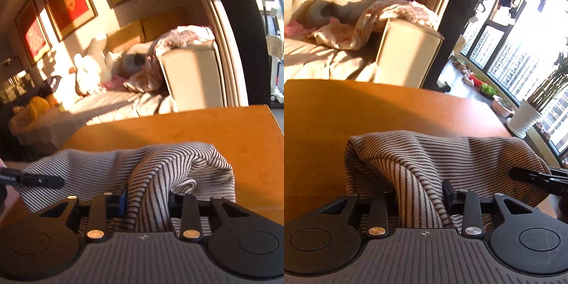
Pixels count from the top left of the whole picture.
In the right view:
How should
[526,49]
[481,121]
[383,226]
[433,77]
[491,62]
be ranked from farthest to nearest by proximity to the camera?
[491,62], [526,49], [433,77], [481,121], [383,226]

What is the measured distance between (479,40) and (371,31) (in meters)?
3.032

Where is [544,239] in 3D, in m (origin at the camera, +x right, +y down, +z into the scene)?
(0.050, 0.040, 0.045)

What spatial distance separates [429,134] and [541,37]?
2.617 meters

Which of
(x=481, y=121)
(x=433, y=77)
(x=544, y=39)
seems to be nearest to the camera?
(x=481, y=121)

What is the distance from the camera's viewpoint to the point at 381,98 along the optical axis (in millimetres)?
321

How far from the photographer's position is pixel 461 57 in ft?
10.343

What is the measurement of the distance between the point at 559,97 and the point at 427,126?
6.882 feet

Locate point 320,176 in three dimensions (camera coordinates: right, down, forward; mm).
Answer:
(-130, 42, 169)

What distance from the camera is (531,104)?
153.8 centimetres

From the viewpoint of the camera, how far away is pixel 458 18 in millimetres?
932

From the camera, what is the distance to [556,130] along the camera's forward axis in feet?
5.159

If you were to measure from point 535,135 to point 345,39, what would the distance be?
2169mm

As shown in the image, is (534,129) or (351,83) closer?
(351,83)

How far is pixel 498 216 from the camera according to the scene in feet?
0.247

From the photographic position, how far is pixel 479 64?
2850 millimetres

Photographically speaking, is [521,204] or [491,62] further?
[491,62]

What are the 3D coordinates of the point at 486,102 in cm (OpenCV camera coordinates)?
(84.1, -54.0, 211.2)

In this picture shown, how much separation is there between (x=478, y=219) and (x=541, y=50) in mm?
2664

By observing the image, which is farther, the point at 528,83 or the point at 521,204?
the point at 528,83

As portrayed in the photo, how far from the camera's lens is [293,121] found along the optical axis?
19.8 cm

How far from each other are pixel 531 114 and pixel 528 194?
1724 mm

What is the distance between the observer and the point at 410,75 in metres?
0.679
